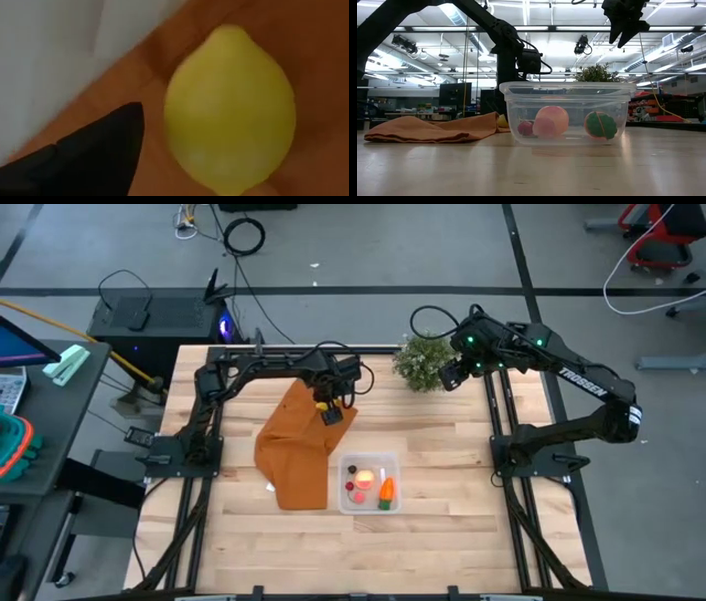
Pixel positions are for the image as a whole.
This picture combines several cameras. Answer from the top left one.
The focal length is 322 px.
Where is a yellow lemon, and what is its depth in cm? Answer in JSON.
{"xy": [229, 111], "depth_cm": 9.1}
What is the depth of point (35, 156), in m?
0.068
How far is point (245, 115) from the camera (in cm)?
9.1
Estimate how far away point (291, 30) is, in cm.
11.6
